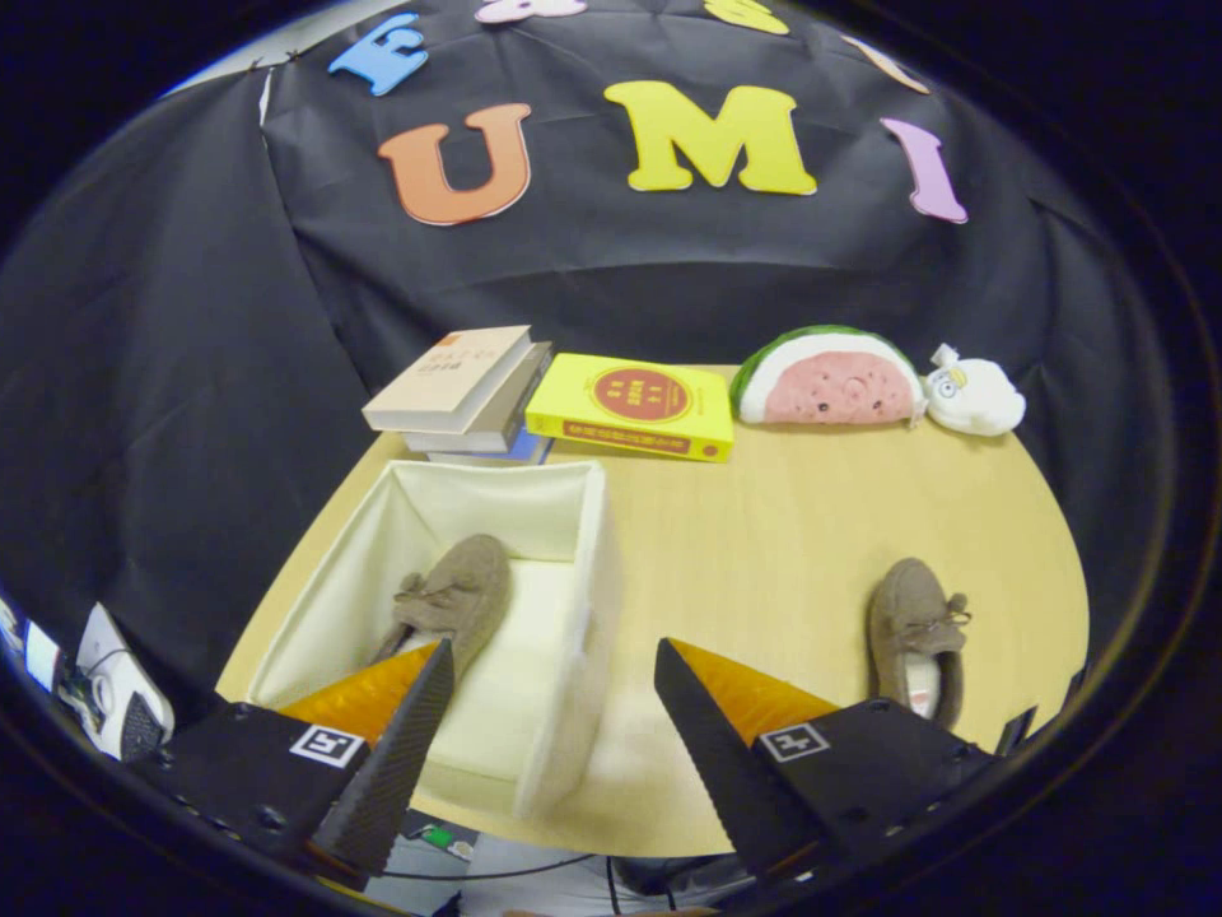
Tell me the actual length of the yellow book. [cm] A rough figure will do.
About 26 centimetres.
Which one is closer to the lens, the watermelon-slice plush or the table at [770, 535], in this image?
Should be the table.
Can you tell me whether the yellow book or the cream fabric storage box is closer to the camera?
The cream fabric storage box, by the look of it.
